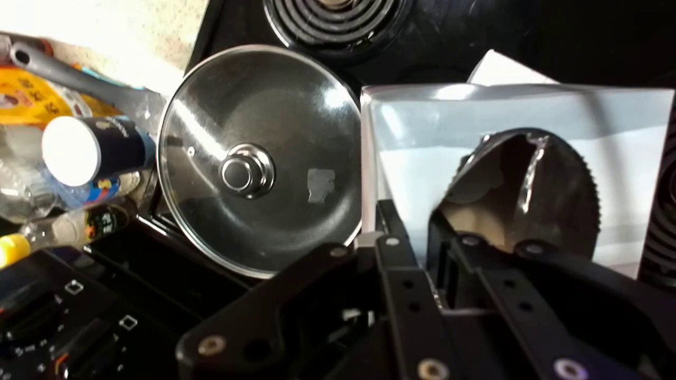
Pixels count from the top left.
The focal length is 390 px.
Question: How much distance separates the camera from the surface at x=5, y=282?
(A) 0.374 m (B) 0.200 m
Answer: A

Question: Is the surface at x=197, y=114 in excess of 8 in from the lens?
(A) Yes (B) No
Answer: A

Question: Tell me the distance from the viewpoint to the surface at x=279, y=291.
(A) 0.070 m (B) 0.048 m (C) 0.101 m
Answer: C

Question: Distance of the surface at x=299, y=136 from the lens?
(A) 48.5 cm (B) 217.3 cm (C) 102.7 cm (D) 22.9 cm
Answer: A

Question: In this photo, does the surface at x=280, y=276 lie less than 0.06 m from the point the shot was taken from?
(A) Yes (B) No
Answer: B

